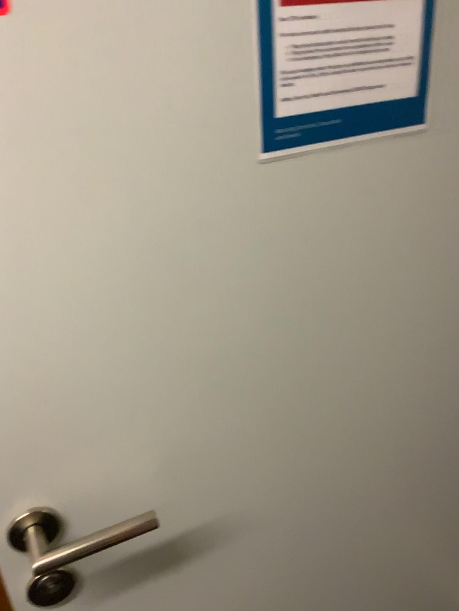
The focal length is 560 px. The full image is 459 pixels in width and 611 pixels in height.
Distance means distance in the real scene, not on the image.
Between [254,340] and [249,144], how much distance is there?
0.21 m

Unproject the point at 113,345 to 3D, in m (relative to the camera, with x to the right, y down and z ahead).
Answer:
(-0.11, 0.04, 0.54)

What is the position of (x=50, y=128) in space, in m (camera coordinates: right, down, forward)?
(-0.14, -0.14, 0.44)

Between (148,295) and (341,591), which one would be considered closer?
(148,295)

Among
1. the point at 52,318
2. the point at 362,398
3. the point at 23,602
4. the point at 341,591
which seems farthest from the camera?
the point at 341,591

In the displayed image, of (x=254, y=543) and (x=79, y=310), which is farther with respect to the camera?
(x=254, y=543)

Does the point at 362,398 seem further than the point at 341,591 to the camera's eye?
No

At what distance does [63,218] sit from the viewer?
48 cm

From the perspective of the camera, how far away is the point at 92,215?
486 millimetres

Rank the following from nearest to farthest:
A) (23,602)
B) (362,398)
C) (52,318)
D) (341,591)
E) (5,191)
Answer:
(5,191)
(52,318)
(23,602)
(362,398)
(341,591)

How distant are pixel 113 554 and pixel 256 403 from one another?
237 mm

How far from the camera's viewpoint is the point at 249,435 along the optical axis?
67 cm

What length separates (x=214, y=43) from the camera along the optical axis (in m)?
0.48

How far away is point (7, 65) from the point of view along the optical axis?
416mm

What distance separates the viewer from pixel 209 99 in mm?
497

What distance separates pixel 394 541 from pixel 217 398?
0.48m

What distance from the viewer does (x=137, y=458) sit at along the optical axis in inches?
23.9

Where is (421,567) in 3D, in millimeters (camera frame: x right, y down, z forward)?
(332, 455, 980)

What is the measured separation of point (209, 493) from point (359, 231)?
14.0 inches

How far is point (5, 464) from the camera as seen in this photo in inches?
21.1

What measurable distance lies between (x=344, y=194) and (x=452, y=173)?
0.48 feet

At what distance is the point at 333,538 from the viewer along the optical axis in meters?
0.83

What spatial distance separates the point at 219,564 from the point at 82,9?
0.65 metres
